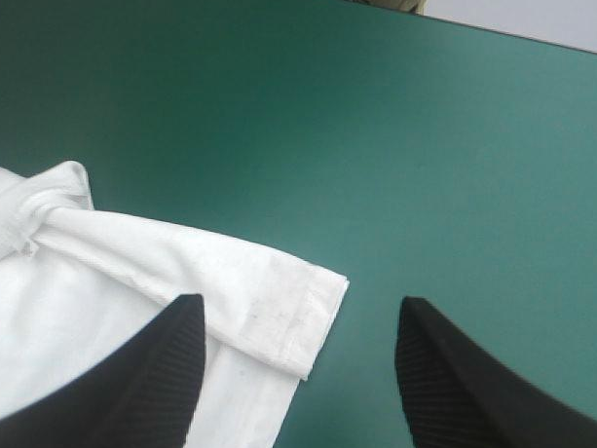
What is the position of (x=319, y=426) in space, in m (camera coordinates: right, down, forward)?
(0.013, 0.126, 0.308)

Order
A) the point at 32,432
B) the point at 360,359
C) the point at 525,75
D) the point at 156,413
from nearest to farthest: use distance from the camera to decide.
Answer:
the point at 32,432 → the point at 156,413 → the point at 360,359 → the point at 525,75

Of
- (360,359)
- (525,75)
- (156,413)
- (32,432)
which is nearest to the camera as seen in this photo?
(32,432)

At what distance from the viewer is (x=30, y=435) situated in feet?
0.21

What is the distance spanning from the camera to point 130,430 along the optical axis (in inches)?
2.90

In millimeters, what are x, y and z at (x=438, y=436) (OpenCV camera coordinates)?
(27, 40, 94)

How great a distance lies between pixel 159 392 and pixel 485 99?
0.37 meters

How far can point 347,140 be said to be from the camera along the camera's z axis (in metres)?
0.38

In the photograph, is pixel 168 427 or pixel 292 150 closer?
pixel 168 427

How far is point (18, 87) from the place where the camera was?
39.3 centimetres

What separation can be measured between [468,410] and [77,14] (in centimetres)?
46.1

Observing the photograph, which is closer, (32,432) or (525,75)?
(32,432)

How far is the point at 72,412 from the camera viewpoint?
0.232 ft

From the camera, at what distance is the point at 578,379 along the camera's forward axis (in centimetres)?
31.6

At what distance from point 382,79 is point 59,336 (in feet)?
1.01

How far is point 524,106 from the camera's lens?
38.4 cm

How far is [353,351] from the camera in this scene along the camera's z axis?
0.32 metres

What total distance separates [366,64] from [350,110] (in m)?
0.05

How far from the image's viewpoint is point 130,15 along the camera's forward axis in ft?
1.38

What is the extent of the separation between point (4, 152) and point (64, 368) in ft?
0.58

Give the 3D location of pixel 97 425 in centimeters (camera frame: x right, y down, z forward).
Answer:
(-2.7, 2.7, 6.7)

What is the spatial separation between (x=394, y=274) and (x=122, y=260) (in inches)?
7.52

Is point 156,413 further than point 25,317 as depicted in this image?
No
